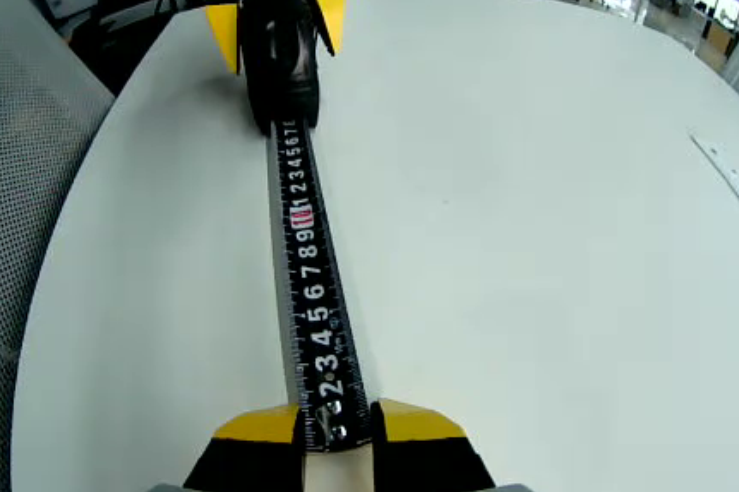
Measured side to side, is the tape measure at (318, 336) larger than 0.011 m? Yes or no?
Yes

